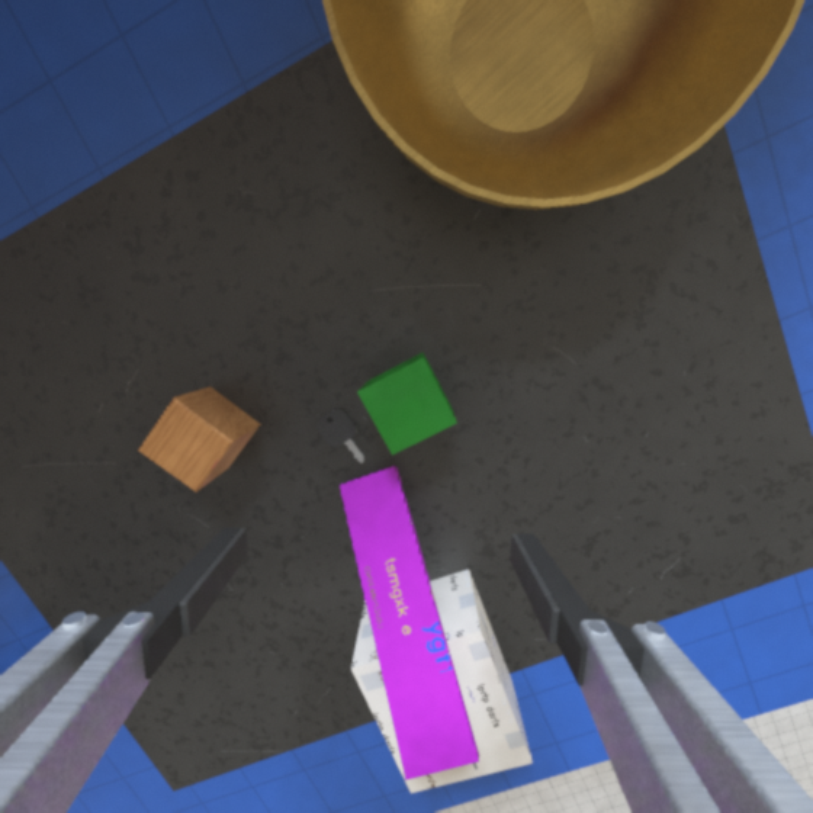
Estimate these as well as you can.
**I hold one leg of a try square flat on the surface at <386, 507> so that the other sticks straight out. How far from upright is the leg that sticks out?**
Roughly 32°

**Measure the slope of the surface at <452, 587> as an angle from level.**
Roughly 90°

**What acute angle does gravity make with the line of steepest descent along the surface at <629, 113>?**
Roughly 46°

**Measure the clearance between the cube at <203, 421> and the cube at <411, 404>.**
Roughly 8.0 cm

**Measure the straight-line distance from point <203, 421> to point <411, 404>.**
Roughly 12.1 cm

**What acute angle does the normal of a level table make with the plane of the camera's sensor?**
Roughly 78°

